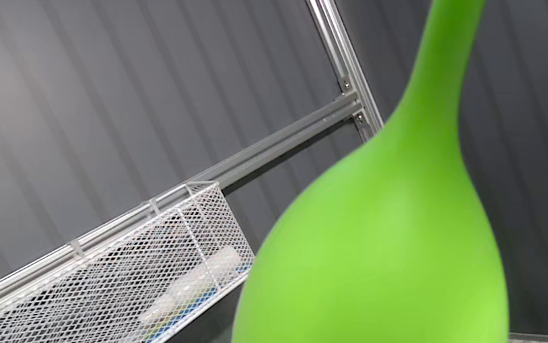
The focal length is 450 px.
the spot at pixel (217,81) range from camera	0.690 m
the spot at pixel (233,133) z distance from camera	0.689 m
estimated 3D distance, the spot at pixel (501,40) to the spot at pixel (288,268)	0.637 m
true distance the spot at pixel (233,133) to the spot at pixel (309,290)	0.597 m
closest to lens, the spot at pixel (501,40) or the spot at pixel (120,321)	the spot at pixel (120,321)
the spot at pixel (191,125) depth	0.652 m
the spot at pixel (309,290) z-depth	0.100 m
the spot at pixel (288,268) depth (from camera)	0.106 m
